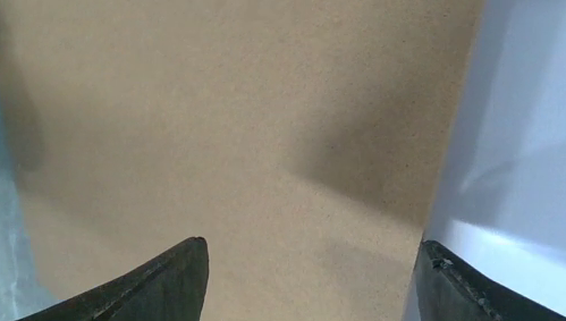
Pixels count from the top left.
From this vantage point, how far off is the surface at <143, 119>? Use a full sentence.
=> The z-distance from the camera to the surface at <143, 119> is 0.243 m.
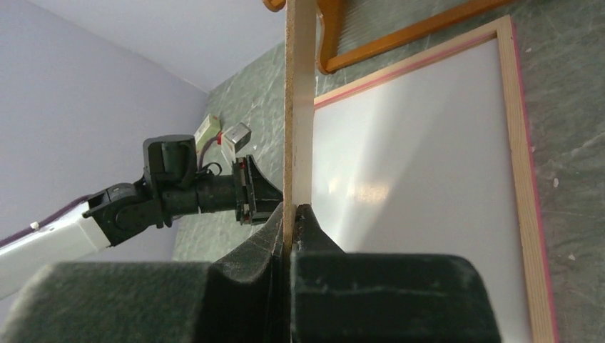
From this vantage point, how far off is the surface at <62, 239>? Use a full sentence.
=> The z-distance from the camera to the surface at <62, 239> is 0.375 m.
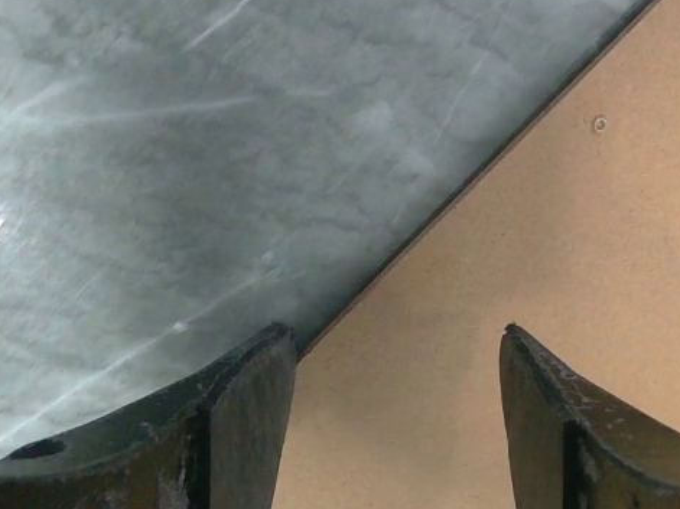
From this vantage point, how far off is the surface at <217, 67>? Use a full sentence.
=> The z-distance from the camera to the surface at <217, 67> is 0.124 m.
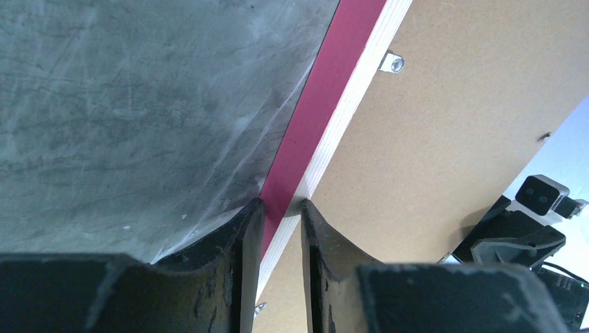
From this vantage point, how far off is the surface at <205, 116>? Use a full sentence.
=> The z-distance from the camera to the surface at <205, 116> is 0.106 m.
